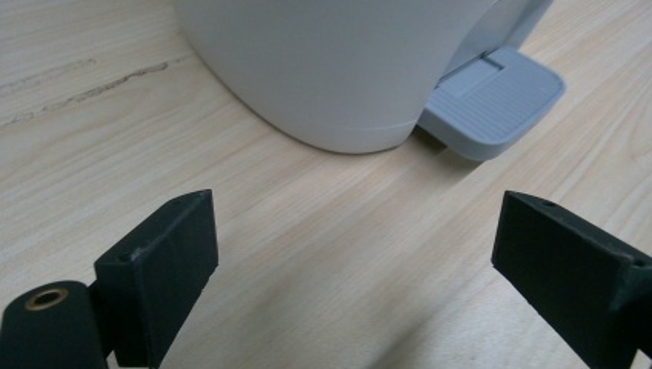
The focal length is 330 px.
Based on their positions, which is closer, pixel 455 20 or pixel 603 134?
pixel 455 20

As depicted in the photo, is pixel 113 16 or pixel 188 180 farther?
pixel 113 16

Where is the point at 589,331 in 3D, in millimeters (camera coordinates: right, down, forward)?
(52, 29, 66)

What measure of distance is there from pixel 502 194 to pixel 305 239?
0.094 metres

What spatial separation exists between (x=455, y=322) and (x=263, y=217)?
0.275ft

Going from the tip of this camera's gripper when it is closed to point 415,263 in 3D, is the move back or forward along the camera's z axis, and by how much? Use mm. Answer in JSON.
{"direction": "forward", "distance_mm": 19}

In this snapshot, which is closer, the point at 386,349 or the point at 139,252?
the point at 139,252

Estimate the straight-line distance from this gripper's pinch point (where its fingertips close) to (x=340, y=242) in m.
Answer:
0.027

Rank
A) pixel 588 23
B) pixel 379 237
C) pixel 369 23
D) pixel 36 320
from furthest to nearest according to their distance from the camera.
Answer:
pixel 588 23 → pixel 379 237 → pixel 369 23 → pixel 36 320

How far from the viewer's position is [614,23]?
0.243 m

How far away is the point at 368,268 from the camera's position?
130mm

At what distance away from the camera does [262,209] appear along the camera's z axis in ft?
0.462

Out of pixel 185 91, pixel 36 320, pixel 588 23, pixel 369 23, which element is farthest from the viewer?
pixel 588 23

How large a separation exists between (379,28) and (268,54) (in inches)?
1.97

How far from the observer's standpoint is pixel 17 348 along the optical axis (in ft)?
0.154

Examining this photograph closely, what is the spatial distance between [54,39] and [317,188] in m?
0.179

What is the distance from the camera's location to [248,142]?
0.160 meters

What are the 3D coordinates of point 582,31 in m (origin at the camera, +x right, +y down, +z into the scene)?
(0.181, -0.109, 0.235)

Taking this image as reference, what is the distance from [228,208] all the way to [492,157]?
11.2 cm

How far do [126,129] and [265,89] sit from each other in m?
0.071

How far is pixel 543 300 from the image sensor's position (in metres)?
0.077

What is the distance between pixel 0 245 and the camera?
0.408 ft

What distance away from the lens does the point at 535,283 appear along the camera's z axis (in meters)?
0.079

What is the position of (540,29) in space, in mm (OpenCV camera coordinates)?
(150, -108, 231)

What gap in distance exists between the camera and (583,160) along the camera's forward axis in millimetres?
169

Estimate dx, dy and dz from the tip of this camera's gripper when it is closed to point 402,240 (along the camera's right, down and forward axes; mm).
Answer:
(22, 16, 24)

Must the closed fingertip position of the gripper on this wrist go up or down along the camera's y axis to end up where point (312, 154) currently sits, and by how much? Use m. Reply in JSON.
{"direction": "up", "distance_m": 0.022}
